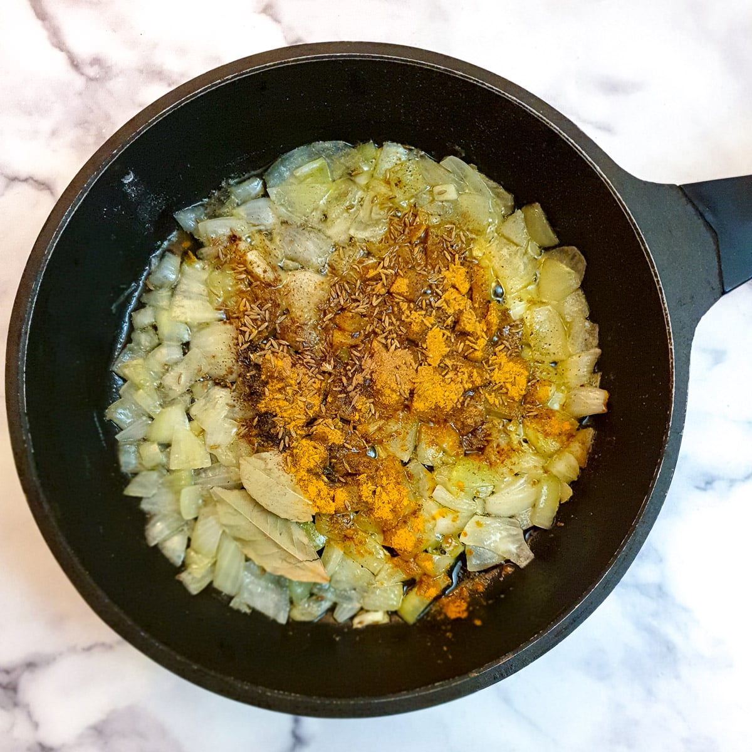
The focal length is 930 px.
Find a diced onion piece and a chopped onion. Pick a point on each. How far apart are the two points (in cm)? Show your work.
Diced onion piece: pixel (303, 159), depth ≈ 35.9 cm
Chopped onion: pixel (494, 542), depth ≈ 34.5 cm
Gap in the image plane ≈ 16.2 cm
Depth gap = 35.9 - 34.5 = 1.4 cm
Distance = √(gap in the image plane² + depth gap²) = √(16.2² + 1.4²) = 16.3 cm
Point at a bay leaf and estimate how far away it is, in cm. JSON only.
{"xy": [268, 537], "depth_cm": 33.9}
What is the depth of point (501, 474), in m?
0.343
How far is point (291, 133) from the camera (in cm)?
35.4
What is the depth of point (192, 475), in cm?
34.7
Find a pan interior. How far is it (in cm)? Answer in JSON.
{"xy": [98, 319], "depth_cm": 34.9}
